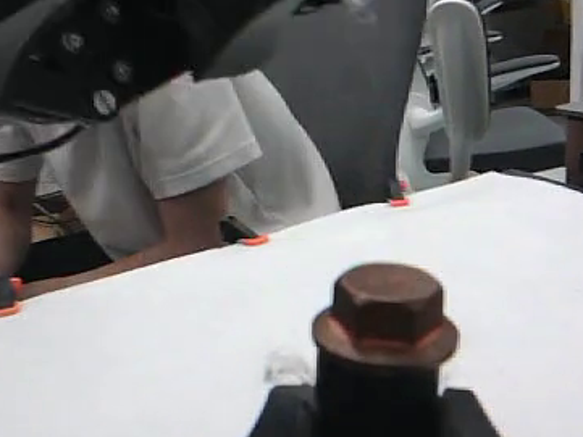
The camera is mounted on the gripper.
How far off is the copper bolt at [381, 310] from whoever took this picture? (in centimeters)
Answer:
9.8
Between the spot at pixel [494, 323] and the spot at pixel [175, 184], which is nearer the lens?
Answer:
spot at pixel [494, 323]
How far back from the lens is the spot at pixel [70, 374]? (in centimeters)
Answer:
49.2
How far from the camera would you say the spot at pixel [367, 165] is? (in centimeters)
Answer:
116.9
